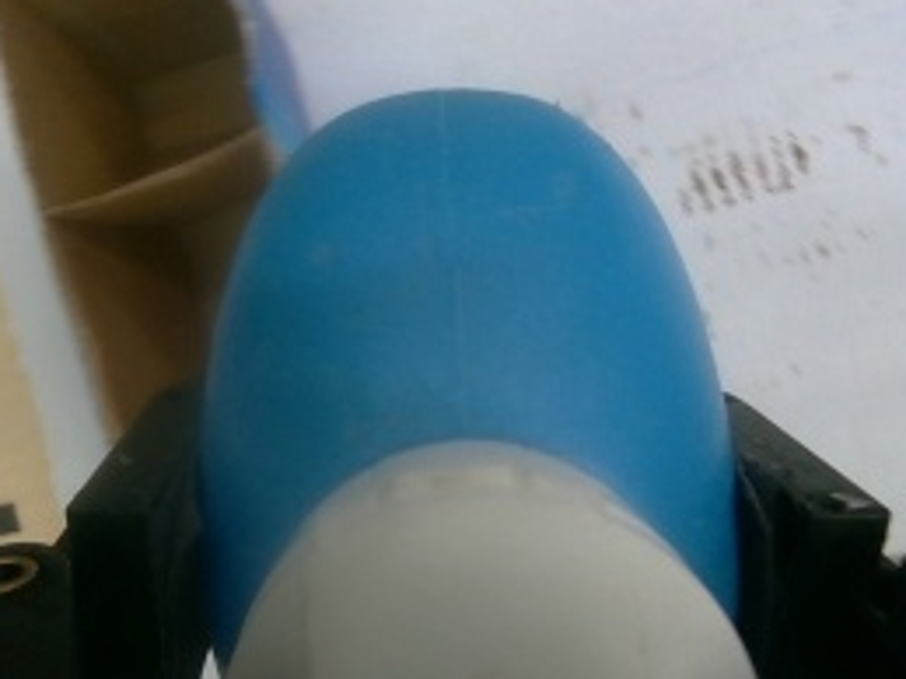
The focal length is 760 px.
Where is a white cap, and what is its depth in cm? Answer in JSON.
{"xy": [491, 645], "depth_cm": 5.4}
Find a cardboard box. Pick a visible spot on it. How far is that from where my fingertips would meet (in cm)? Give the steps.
Where the fingertips would meet: at (433, 418), depth ≈ 11.2 cm
Cardboard box: at (113, 22), depth ≈ 37.1 cm
Forward = object depth - fingertip depth = 37.1 - 11.2 = 25.9 cm
Right of the fingertips ≈ -13.2 cm
Down from the fingertips ≈ -17.9 cm
Total distance = √(forward² + right² + down²) = √(25.9² + (-13.2)² + (-17.9)²) = 34.1 cm
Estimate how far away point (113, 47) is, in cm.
39.3
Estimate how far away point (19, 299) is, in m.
0.478
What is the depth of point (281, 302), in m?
0.081
